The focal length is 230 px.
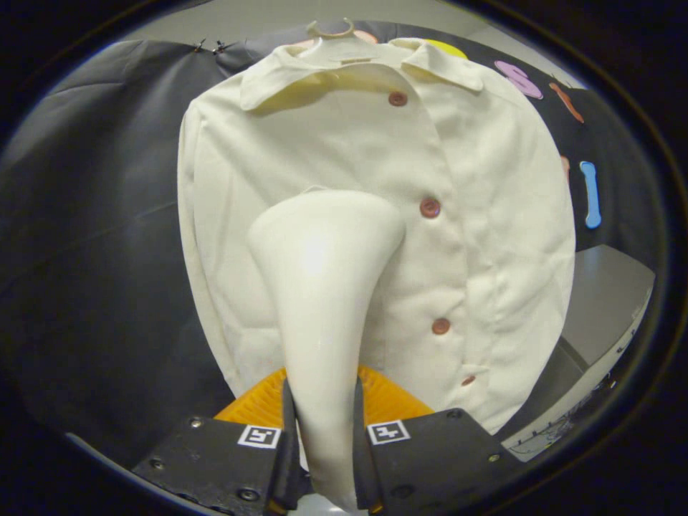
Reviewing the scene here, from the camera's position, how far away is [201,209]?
0.156m

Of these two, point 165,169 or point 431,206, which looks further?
point 165,169

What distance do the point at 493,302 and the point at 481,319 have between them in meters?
0.019

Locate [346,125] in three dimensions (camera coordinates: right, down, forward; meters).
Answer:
(0.004, -0.109, 0.138)

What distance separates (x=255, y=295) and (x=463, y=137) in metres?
0.212

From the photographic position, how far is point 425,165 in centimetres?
13.9

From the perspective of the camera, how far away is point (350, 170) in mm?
147

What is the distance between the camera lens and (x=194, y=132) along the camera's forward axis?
14.4cm

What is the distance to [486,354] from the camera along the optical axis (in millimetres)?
169

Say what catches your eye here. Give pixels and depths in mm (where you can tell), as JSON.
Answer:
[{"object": "hanger", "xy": [330, 46]}, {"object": "white garment steamer", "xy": [320, 287]}, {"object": "cream shirt", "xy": [492, 216], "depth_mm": 142}]

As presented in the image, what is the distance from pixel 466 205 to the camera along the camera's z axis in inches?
5.66

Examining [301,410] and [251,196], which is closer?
[301,410]

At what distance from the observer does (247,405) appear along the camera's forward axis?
79 mm

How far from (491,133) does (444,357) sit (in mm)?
211

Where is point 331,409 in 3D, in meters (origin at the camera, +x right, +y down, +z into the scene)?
(-0.005, 0.088, 0.092)

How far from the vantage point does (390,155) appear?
0.141m

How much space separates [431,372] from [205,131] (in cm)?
30.8

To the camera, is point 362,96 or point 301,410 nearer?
point 301,410
